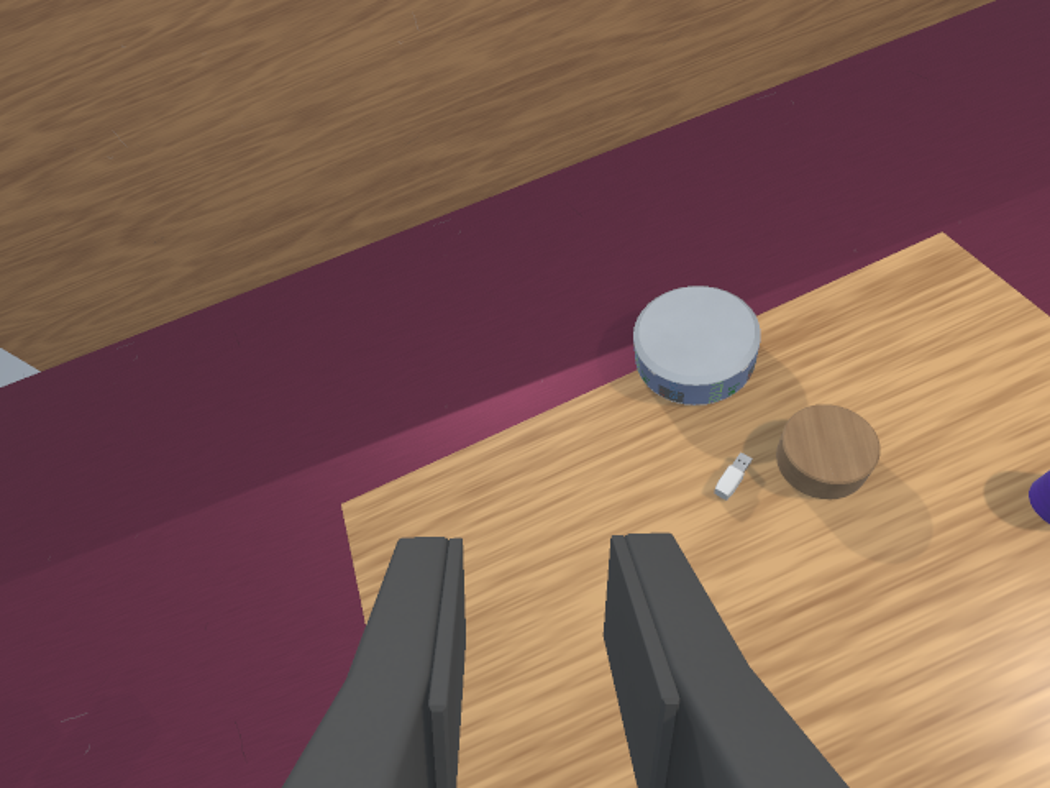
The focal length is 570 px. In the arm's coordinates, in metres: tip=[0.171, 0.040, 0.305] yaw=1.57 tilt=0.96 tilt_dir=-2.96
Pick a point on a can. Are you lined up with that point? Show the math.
Can: pixel (696, 345)
Going straight down, the gripper lands at: (627, 695)
Offset right in the image ~ 0.074 m
Offset up in the image ~ 0.205 m
Image right, in the arm's axes = (cos(yaw), sin(yaw)) = (cos(1.57), sin(1.57)) = (0.001, 1.000)
Image up, in the arm's axes = (-sin(yaw), cos(yaw)) = (-1.000, 0.001)
Move = offset right * image right + offset up * image up = 0.074 * (0.001, 1.000) + 0.205 * (-1.000, 0.001) = (-0.205, 0.074) m
Target = tip + move = (0.171, 0.040) + (-0.205, 0.074) = (-0.034, 0.114) m
Length of the move = sqrt((-0.205)**2 + 0.074**2) = 0.218 m
Lined up (within 0.02 m)? 0.218 >= 0.02, so no
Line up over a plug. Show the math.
Plug: pixel (732, 476)
Going straight down, the gripper lands at: (627, 695)
Offset right in the image ~ 0.081 m
Offset up in the image ~ 0.118 m
Image right, in the arm's axes = (cos(yaw), sin(yaw)) = (cos(1.57), sin(1.57)) = (0.001, 1.000)
Image up, in the arm's axes = (-sin(yaw), cos(yaw)) = (-1.000, 0.001)
Move = offset right * image right + offset up * image up = 0.081 * (0.001, 1.000) + 0.118 * (-1.000, 0.001) = (-0.118, 0.081) m
Target = tip + move = (0.171, 0.040) + (-0.118, 0.081) = (0.053, 0.121) m
Length of the move = sqrt((-0.118)**2 + 0.081**2) = 0.143 m
Lined up already (within 0.02 m)? 0.143 >= 0.02, so no
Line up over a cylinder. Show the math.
Cylinder: pixel (827, 452)
Going straight down, the gripper lands at: (627, 695)
Offset right in the image ~ 0.135 m
Offset up in the image ~ 0.121 m
Image right, in the arm's axes = (cos(yaw), sin(yaw)) = (cos(1.57), sin(1.57)) = (0.001, 1.000)
Image up, in the arm's axes = (-sin(yaw), cos(yaw)) = (-1.000, 0.001)
Move = offset right * image right + offset up * image up = 0.135 * (0.001, 1.000) + 0.121 * (-1.000, 0.001) = (-0.121, 0.135) m
Target = tip + move = (0.171, 0.040) + (-0.121, 0.135) = (0.050, 0.175) m
Length of the move = sqrt((-0.121)**2 + 0.135**2) = 0.181 m
Lined up already (within 0.02 m)? 0.181 >= 0.02, so no
